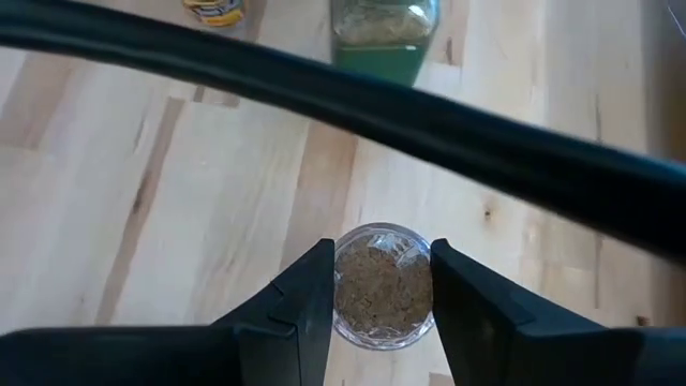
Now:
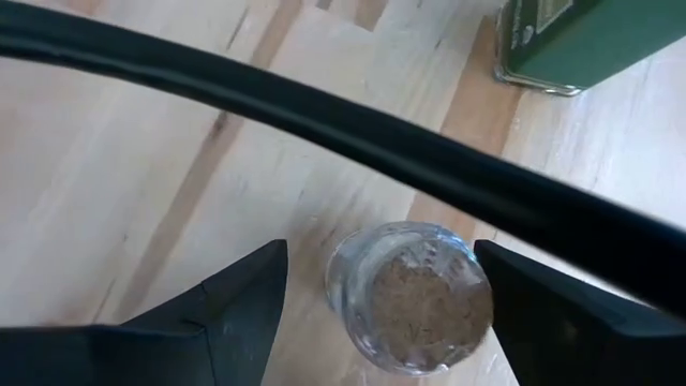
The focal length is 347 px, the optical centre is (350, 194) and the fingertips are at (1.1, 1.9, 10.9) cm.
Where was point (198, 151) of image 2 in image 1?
[126, 224]
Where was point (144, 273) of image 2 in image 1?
[102, 321]
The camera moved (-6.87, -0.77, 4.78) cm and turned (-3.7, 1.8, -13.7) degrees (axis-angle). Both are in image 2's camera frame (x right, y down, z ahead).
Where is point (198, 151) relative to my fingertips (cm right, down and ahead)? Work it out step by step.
Match in image 1: (126, 224)
Lens distortion: small
Without the rotation = (126, 224) rotated by (3.7, -1.8, 13.7) degrees = (112, 146)
Shift in x = 112 - 198 = -86 px
Pixels from centre = 112 - 350 = -238 px
Depth = (focal length * move right - pixels from centre * move ahead) / shift = (347 * (-6.87) - (-238) * 4.78) / (-86) = (-2383.89 - (-1137.64)) / (-86) = -1246.25 / (-86) = 14.5 cm
Right of the camera = (x - centre x) * depth / focal length = (198 - 350) * 14.5 / 347 = -6.4 cm
Down from the camera = (y - centre y) * depth / focal length = (151 - 194) * 14.5 / 347 = -1.8 cm
From the fingertips = (right, down, depth) - fingertips = (-6.4, -1.8, 14.5) - (1.1, 1.9, 10.9) = (-7.5, -3.7, 3.6) cm
Would the fingertips close on that exact spot? no
